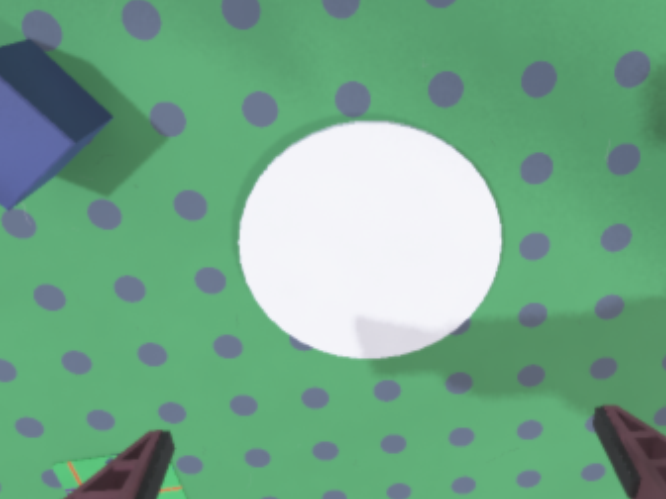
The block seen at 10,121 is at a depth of 180 mm.
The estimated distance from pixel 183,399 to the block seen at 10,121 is 137 mm.
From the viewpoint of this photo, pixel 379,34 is 196 mm away.
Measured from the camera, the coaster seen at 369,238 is 224 mm away.
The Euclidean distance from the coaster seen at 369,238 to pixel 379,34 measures 72 mm.
